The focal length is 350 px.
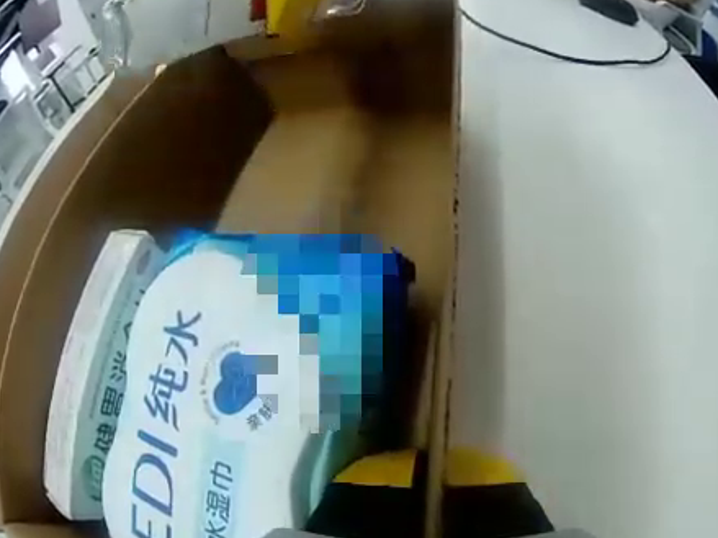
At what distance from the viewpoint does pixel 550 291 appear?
138 millimetres

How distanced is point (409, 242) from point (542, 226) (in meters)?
0.068

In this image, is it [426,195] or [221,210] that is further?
[221,210]

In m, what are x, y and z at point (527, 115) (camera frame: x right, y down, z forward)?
(0.110, -0.109, 0.199)

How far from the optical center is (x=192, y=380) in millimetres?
81

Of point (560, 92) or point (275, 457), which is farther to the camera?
point (560, 92)

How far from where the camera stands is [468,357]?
0.435 ft

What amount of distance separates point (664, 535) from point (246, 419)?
0.573 ft

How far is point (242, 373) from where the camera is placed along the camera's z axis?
0.080m

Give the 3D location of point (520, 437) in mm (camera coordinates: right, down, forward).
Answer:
(61, 66, 112)

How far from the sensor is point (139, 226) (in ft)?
0.500

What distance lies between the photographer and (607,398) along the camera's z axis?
0.358 feet

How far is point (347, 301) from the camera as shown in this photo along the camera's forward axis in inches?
3.68

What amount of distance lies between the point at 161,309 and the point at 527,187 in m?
0.179

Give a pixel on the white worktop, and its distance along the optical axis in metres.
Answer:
(615, 277), 0.134 metres

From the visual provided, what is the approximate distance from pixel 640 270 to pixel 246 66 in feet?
0.894

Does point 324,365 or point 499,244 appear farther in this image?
point 499,244

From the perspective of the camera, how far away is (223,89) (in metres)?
0.197
